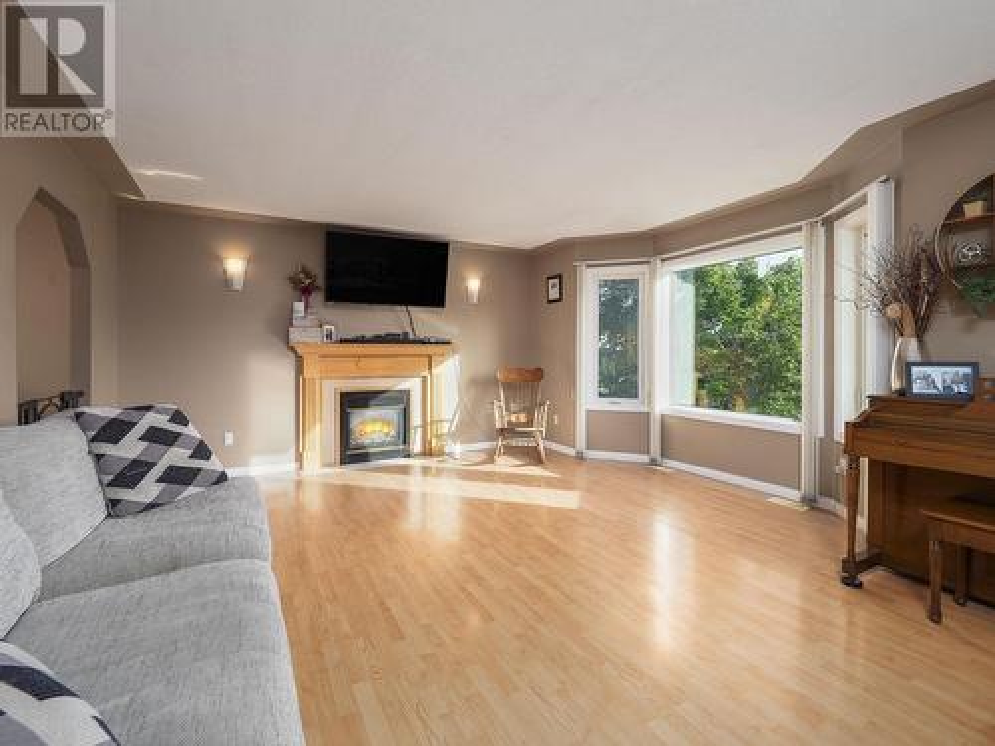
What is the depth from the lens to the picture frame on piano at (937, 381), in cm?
228.5
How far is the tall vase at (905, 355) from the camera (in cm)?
250.2
